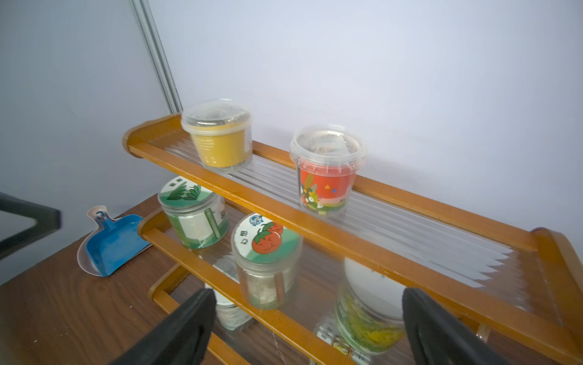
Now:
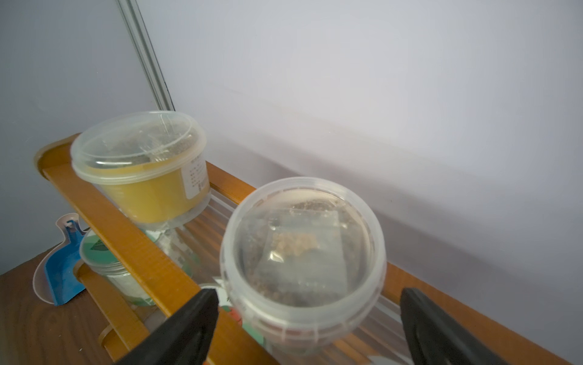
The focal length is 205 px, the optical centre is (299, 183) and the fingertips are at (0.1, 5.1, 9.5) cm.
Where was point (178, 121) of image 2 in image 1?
[234, 104]
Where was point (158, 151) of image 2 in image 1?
[231, 118]
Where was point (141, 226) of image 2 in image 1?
[215, 170]
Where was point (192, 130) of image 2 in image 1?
[246, 110]
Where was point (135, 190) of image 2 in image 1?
[221, 141]
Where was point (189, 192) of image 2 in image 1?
[246, 147]
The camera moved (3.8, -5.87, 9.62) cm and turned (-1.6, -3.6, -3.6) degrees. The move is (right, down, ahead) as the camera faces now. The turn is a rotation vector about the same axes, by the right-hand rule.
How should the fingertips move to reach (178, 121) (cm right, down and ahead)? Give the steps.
Match in image 1: (234, 104)
Lens distortion: small
Without the rotation = (234, 104) rotated by (1.6, 3.6, 3.6) degrees = (252, 95)
Disparity in x = 252 − 178 = 74 px
Pixels from centre = 252 − 299 = -47 px
Depth = (focal length × move right − pixels from centre × move ahead) ÷ disparity = (205 × 3.8 − (-47) × 9.62) ÷ 74 = (779 − (-452.14)) ÷ 74 = 1231.14 ÷ 74 = 16.6 cm
Right of the camera ≈ -9.9 cm
Down from the camera ≈ -4.7 cm
Offset = (right, down, depth) − fingertips = (-9.9, -4.7, 16.6) − (0.1, 5.1, 9.5) = (-10.0, -9.8, 7.1) cm
Between the fingers? no
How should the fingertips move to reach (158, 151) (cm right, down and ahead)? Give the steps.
Match in image 1: (231, 118)
Lens distortion: small
Without the rotation = (231, 118) rotated by (1.6, 3.6, 3.6) degrees = (249, 109)
Disparity in x = 249 − 158 = 91 px
Pixels from centre = 249 − 299 = -50 px
Depth = (focal length × move right − pixels from centre × move ahead) ÷ disparity = (205 × 3.8 − (-50) × 9.62) ÷ 91 = (779 − (-481)) ÷ 91 = 1260 ÷ 91 = 13.8 cm
Right of the camera ≈ -9.6 cm
Down from the camera ≈ -2.0 cm
Offset = (right, down, depth) − fingertips = (-9.6, -2.0, 13.8) − (0.1, 5.1, 9.5) = (-9.7, -7.1, 4.3) cm
Between the fingers? no
